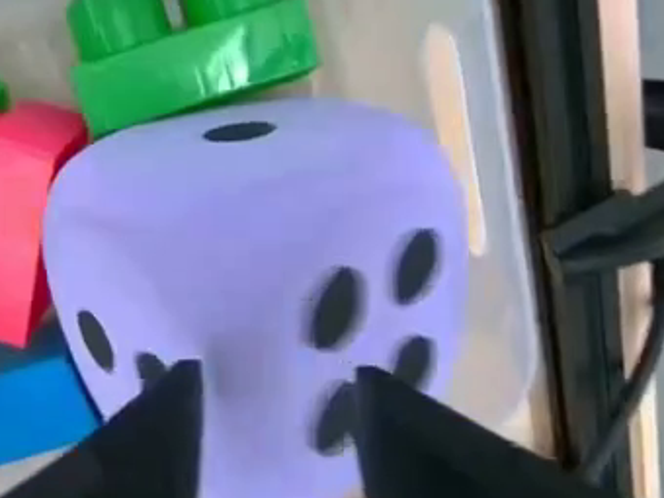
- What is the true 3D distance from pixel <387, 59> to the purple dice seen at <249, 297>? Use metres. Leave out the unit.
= 0.126
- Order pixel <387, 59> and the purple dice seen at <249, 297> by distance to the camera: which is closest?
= purple dice seen at <249, 297>
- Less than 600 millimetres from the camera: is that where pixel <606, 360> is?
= Yes
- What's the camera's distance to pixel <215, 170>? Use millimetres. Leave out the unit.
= 121
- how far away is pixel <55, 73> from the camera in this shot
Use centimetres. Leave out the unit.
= 18.5
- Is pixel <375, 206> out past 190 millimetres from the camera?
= No
